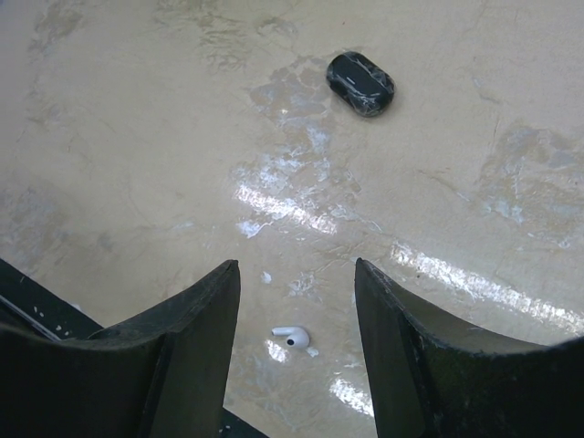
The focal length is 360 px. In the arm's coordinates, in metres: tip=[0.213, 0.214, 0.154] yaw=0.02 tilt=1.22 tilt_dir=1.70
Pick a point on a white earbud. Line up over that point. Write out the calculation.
White earbud: pixel (298, 339)
Where the gripper would land: (353, 303)
Gap right in the picture ~ -0.044 m
Gap up in the picture ~ -0.026 m
Picture right, in the arm's axes = (cos(yaw), sin(yaw)) = (cos(0.02), sin(0.02)) = (1.000, 0.020)
Picture up, in the arm's axes = (-sin(yaw), cos(yaw)) = (-0.020, 1.000)
Move = gap right * picture right + gap up * picture up = -0.044 * (1.000, 0.020) + (-0.026) * (-0.020, 1.000) = (-0.043, -0.027) m
Goal = tip + move = (0.213, 0.214) + (-0.043, -0.027) = (0.170, 0.187) m
Length of the move = sqrt((-0.043)**2 + (-0.027)**2) = 0.051 m
Lined up before the move (within 0.02 m)? 0.051 >= 0.02, so no
